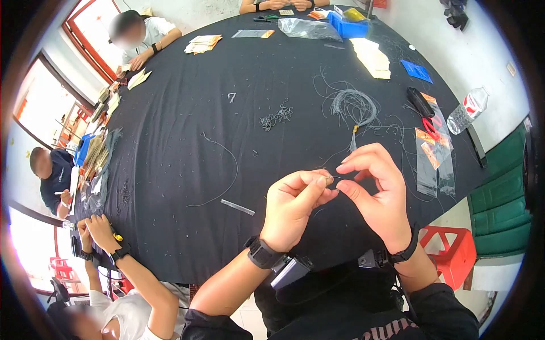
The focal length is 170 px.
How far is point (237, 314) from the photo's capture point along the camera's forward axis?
2.727 feet

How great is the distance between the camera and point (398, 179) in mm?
167

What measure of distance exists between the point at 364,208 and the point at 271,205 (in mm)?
124

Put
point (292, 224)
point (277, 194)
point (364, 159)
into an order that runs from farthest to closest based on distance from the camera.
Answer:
1. point (277, 194)
2. point (292, 224)
3. point (364, 159)

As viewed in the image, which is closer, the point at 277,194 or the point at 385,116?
the point at 277,194

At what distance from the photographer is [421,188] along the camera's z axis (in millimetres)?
283

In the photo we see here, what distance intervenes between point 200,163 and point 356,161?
320mm

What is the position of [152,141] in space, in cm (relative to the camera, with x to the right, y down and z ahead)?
(-35.5, -8.7, 42.1)

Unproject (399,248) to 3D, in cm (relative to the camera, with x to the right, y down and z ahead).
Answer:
(18.1, 11.0, 17.7)

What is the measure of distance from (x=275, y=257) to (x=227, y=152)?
0.244 meters

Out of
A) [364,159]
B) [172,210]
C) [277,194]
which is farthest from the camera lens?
[172,210]

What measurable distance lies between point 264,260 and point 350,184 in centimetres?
15.0

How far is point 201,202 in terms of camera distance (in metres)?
0.339

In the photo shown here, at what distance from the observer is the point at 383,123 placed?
0.349 m

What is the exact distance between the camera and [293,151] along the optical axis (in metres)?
0.351

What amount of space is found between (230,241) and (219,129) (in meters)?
0.255

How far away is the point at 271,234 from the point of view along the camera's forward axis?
0.221m

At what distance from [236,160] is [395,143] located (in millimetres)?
368

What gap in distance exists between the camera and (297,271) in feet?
0.668

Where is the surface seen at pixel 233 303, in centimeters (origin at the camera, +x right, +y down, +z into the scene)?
(-6.4, 22.0, 22.0)

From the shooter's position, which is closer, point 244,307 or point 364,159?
point 364,159

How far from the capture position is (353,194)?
0.637ft

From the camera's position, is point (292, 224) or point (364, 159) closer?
point (364, 159)
